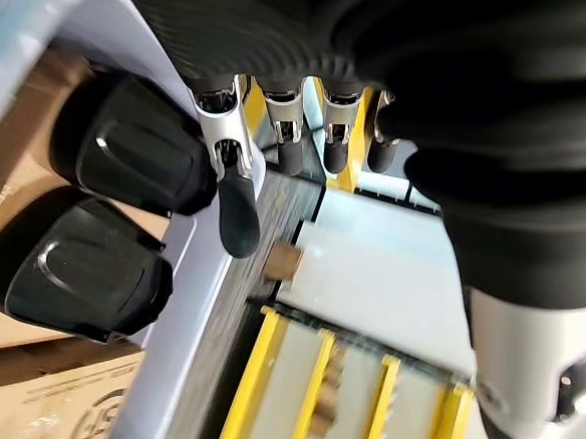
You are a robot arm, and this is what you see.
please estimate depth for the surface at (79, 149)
27 cm
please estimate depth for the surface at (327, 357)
139 cm
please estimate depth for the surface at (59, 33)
27 cm
